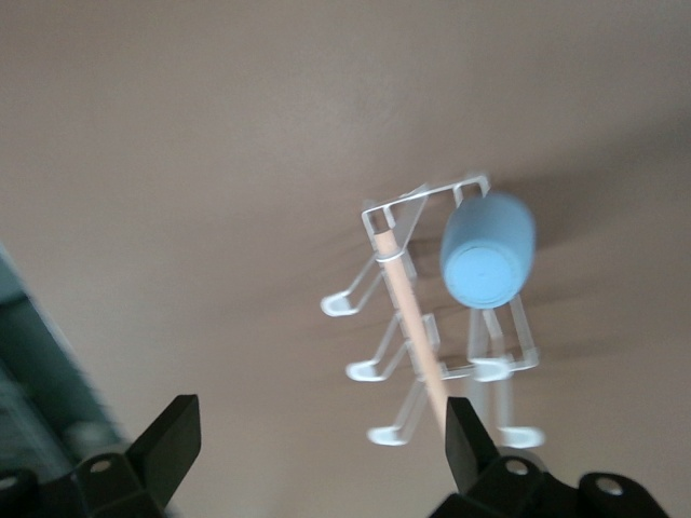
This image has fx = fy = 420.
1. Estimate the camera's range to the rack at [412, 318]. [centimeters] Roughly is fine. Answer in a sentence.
Along the camera's viewing axis, the rack at [412, 318] is 30 centimeters out.
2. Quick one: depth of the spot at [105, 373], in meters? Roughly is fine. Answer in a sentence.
The range from the camera to the spot at [105, 373] is 0.73 meters.
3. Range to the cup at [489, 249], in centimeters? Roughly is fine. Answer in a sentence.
The distance from the camera to the cup at [489, 249] is 28 centimeters.
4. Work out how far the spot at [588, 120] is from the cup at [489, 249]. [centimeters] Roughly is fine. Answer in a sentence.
Between the spot at [588, 120] and the cup at [489, 249], the distance is 20 centimeters.
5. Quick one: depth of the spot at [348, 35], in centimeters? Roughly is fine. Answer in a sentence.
The depth of the spot at [348, 35] is 40 centimeters.
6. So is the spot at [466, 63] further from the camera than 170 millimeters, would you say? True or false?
True
